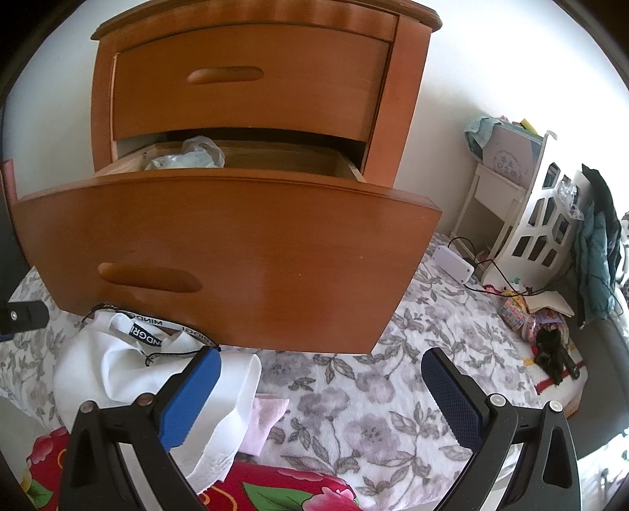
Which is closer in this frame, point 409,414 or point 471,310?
point 409,414

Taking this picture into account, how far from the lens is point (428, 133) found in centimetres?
55.4

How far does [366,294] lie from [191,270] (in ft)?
0.38

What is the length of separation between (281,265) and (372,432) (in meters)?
0.25

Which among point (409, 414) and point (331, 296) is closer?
point (331, 296)

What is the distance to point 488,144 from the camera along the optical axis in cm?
48.2

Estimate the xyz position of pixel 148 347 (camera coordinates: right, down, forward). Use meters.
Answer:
(-0.142, 0.059, 0.159)

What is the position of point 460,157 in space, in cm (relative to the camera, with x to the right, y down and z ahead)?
(44.0, -37.3, 59.0)

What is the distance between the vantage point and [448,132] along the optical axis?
1.784ft

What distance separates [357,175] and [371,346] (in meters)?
0.19

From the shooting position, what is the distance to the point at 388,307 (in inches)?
6.71

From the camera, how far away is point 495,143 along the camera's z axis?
0.46 metres

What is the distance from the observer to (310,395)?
0.29 metres

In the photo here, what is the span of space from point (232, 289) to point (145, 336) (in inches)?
3.98

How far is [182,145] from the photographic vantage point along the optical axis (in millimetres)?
326

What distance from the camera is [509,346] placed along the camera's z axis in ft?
1.29

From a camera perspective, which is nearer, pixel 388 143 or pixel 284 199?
pixel 284 199

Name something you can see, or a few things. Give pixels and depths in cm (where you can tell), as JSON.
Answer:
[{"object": "floral sheet", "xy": [373, 393], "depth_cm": 30.1}, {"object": "white shelf", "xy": [542, 220]}, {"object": "red flowered blanket", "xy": [275, 491]}, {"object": "black lettered waistband", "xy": [145, 335], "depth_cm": 16.4}]
